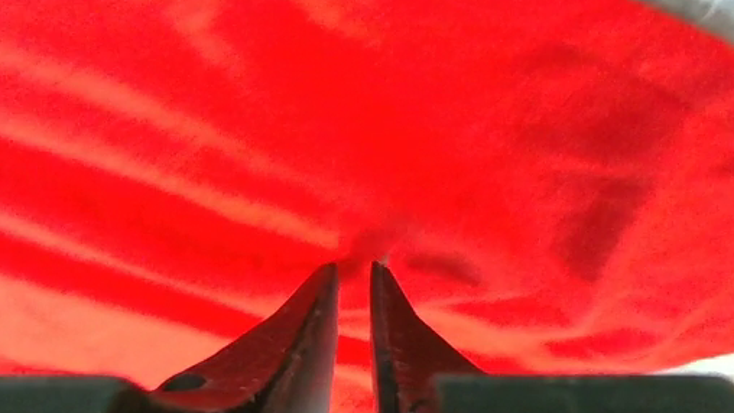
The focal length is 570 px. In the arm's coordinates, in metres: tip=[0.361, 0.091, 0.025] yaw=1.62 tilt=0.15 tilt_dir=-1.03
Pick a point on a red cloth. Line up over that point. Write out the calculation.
Red cloth: at (192, 85)
Spot straight below the gripper: (355, 263)
Offset right in the image ≈ -0.029 m
Offset up in the image ≈ 0.059 m
Image right, in the arm's axes = (cos(yaw), sin(yaw)) = (cos(1.62), sin(1.62)) = (-0.049, 0.999)
Image up, in the arm's axes = (-sin(yaw), cos(yaw)) = (-0.999, -0.049)
Move = offset right · image right + offset up · image up = -0.029 · (-0.049, 0.999) + 0.059 · (-0.999, -0.049) = (-0.058, -0.032) m
Goal = tip + move = (0.361, 0.091) + (-0.058, -0.032) = (0.303, 0.059) m
Distance to move = √((-0.058)² + (-0.032)²) = 0.066 m
Lined up to begin with (within 0.02 m)? 0.066 ≥ 0.02, so no
